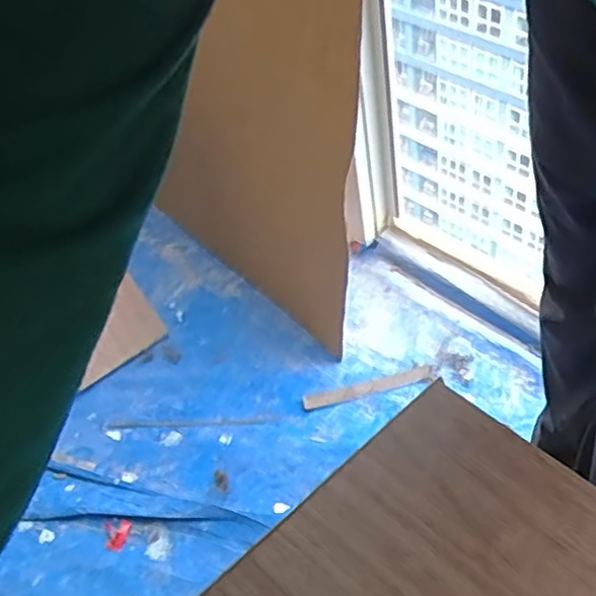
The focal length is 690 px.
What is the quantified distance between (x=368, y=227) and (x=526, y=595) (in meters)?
1.084

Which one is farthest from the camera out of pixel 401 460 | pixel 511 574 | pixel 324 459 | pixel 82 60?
pixel 324 459

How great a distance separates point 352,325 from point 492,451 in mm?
907

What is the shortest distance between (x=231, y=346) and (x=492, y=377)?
1.544 feet

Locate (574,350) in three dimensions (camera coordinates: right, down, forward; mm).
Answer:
(332, 62, 792)

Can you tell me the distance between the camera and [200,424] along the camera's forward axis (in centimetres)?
118.6

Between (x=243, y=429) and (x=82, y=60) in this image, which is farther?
(x=243, y=429)

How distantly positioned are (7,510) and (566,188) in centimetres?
50.7

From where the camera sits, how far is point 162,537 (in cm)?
105.2

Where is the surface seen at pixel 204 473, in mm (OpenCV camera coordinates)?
(-152, 289, 1115)

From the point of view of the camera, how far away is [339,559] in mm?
333

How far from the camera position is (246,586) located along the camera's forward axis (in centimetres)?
33.2

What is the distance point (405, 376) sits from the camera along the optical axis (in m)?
1.191

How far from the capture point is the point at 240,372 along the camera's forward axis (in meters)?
1.238

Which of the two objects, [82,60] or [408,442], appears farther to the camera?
[408,442]

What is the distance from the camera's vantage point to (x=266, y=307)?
1336mm

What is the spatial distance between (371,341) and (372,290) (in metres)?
0.122

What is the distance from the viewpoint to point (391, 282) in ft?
4.389

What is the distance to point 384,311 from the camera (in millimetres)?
1292

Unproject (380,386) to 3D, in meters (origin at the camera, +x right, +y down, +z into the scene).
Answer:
(0.147, 0.157, 1.186)

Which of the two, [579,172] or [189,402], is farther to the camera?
[189,402]

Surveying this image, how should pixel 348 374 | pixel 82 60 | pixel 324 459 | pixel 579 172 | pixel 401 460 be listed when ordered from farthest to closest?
pixel 348 374 → pixel 324 459 → pixel 579 172 → pixel 401 460 → pixel 82 60

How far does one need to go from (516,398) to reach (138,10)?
994 mm
